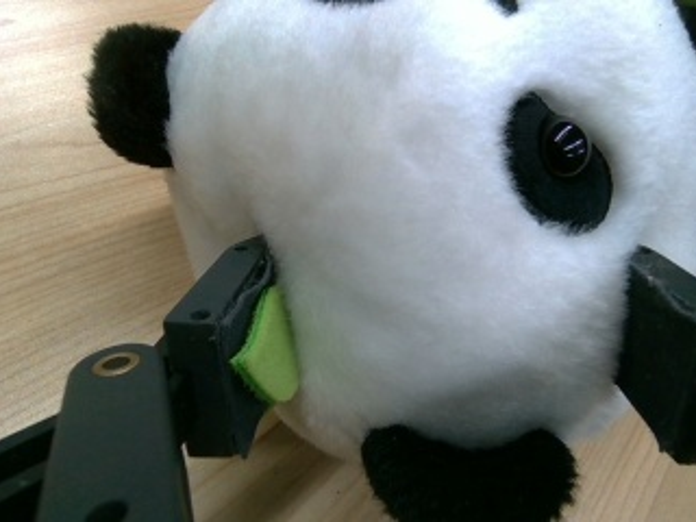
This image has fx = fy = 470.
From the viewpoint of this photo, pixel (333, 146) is 0.09 meters away.
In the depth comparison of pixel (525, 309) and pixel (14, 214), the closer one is pixel (525, 309).
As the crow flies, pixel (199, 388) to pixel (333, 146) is 0.05 meters.
